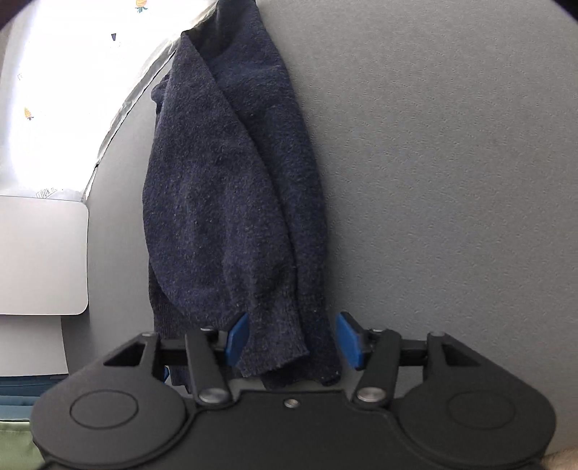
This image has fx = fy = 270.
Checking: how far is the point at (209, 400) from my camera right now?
about 5.3 centimeters
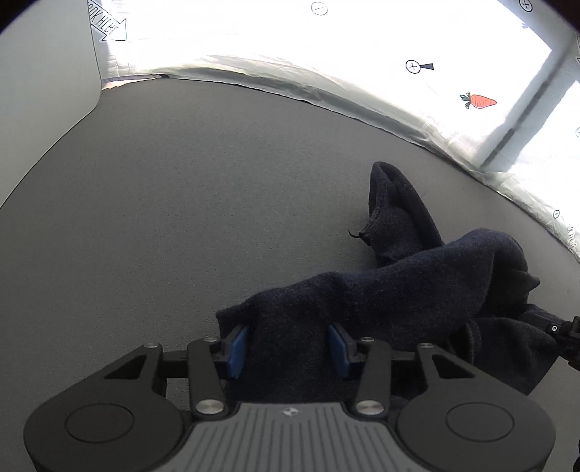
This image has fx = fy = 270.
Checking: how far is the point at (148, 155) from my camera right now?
about 28.5 centimeters
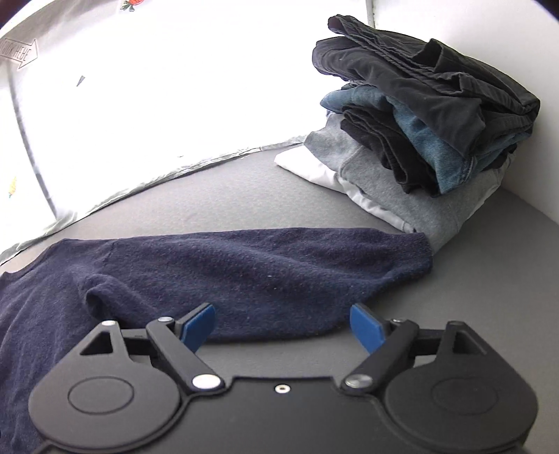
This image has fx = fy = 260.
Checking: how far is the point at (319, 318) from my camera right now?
about 20.1 centimeters
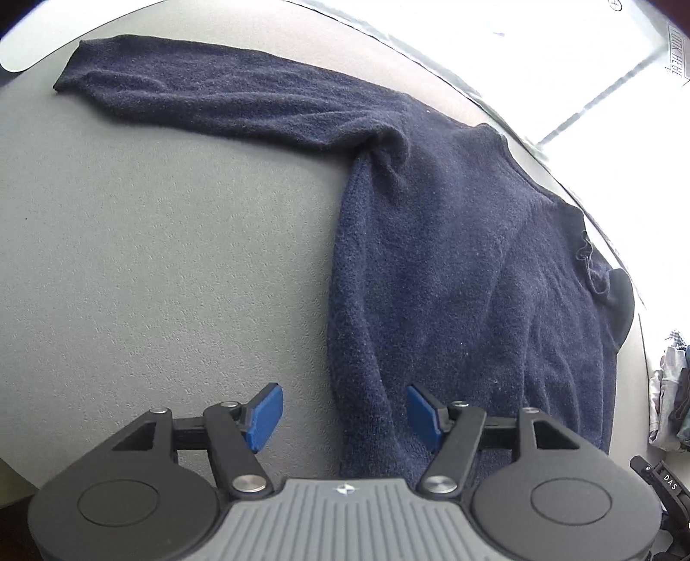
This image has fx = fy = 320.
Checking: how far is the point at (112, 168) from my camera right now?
about 18.2 centimeters
